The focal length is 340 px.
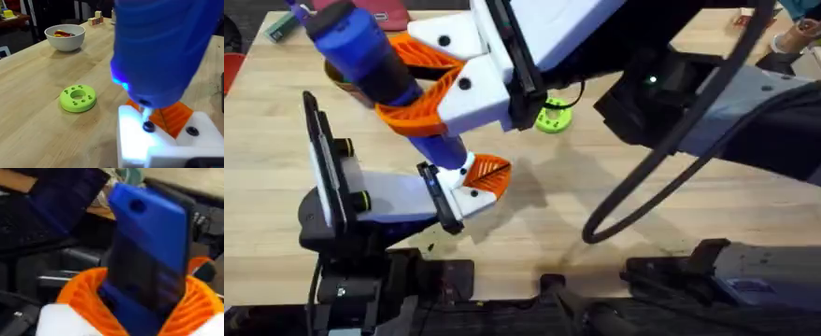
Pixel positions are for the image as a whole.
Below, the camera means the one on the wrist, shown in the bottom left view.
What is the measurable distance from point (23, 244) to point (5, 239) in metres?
0.05

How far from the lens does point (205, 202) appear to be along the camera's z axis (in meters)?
1.96

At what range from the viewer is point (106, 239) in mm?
1168

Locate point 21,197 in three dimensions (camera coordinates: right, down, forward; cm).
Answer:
(-28.1, -16.9, 108.7)

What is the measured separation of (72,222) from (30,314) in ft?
1.78

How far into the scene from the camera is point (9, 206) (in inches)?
40.19

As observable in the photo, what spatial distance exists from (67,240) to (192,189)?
1268mm

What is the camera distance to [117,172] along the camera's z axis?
1561 millimetres

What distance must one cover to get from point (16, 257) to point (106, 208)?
60.1 centimetres

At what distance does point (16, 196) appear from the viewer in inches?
42.97

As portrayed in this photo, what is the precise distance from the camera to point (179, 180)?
206.9 cm

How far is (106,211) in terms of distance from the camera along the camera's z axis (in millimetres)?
1348

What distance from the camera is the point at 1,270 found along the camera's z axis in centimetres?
216.9

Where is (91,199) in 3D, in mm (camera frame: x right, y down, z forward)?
(-53, -137, 896)

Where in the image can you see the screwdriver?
[147,247]
